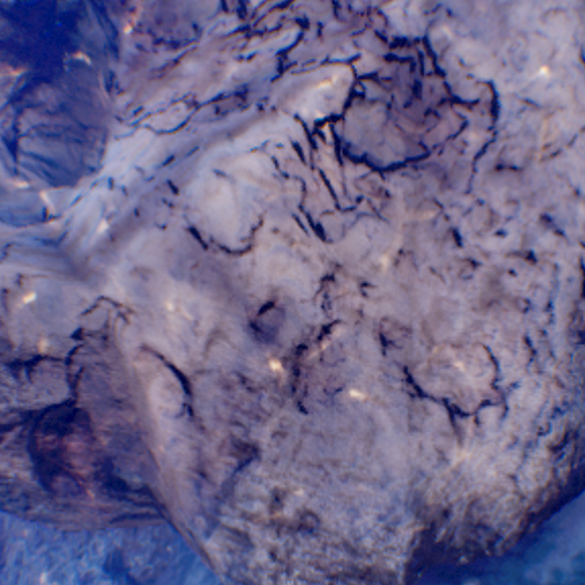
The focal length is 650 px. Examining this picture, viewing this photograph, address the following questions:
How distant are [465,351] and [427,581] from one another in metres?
1.45

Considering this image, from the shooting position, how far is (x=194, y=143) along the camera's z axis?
391 cm

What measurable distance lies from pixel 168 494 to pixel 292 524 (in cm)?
93

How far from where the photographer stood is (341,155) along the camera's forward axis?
3.83 m

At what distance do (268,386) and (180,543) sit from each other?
3414 mm

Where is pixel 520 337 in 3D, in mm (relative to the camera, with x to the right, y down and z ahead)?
(1322, 274, 3686)

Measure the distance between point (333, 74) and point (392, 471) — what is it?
2282 mm

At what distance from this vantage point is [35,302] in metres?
3.96

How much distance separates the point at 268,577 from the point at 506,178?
2.74 m

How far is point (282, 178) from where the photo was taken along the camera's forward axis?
3.67m

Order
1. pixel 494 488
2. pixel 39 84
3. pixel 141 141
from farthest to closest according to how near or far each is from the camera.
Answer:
pixel 39 84, pixel 141 141, pixel 494 488

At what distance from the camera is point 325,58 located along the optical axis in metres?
3.92

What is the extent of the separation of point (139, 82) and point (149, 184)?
0.96 metres

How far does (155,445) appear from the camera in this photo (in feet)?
13.5

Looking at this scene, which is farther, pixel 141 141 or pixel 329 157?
pixel 141 141

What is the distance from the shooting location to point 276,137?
12.0ft

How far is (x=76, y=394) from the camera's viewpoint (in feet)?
14.0

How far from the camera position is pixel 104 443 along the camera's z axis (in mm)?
4397

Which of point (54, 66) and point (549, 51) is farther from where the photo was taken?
point (54, 66)

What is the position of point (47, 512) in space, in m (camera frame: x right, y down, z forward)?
(-1.81, 1.66, 4.79)

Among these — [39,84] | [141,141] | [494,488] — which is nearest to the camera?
[494,488]

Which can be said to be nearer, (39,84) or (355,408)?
(355,408)

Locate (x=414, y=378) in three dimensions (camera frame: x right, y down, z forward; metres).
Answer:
(0.73, 0.53, 3.81)
